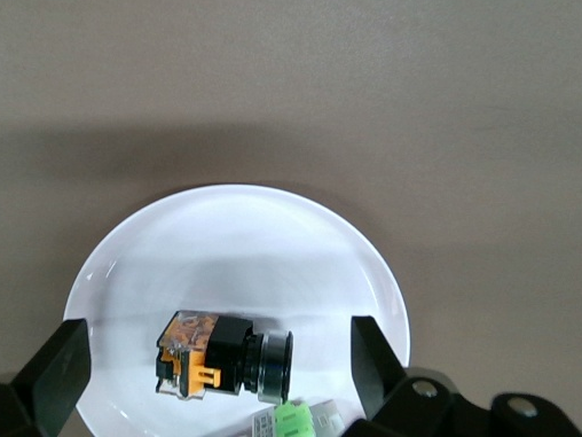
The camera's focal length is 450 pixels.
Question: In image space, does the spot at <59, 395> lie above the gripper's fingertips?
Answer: no

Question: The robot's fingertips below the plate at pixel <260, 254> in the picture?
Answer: yes

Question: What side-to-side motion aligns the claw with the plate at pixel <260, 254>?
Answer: right: 2 cm

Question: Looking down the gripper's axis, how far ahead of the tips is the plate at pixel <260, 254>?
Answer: 8 cm

